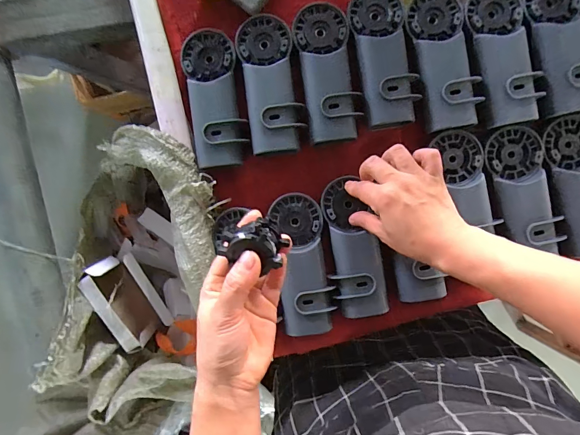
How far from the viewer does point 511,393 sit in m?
0.310

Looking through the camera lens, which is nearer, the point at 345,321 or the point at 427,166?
the point at 427,166

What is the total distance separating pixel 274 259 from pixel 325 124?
0.189 metres

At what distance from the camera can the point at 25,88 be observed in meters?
1.065

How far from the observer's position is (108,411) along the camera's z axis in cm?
50.8

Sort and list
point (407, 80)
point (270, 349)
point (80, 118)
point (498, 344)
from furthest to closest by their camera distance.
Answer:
point (80, 118) > point (498, 344) > point (407, 80) > point (270, 349)

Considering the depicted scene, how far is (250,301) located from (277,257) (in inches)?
2.55

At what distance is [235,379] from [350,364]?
0.245 meters

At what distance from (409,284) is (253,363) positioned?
0.204m

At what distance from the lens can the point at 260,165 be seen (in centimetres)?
40.5

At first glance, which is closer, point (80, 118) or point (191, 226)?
point (191, 226)

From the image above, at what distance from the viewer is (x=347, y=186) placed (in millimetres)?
390

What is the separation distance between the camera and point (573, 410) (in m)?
0.336

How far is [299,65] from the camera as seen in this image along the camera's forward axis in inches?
15.69

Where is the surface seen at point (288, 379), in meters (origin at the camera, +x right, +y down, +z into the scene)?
(-0.003, 0.243, 0.511)

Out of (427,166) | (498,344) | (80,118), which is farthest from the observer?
(80,118)

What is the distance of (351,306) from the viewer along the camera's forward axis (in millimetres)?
390

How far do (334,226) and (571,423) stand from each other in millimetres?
256

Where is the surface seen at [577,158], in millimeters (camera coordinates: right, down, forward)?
(339, -69, 400)

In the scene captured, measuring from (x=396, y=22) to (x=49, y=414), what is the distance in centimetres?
93.4

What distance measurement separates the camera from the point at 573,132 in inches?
15.69

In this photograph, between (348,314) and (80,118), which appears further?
(80,118)

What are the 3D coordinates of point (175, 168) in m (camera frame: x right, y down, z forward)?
(-0.134, -0.057, 0.396)
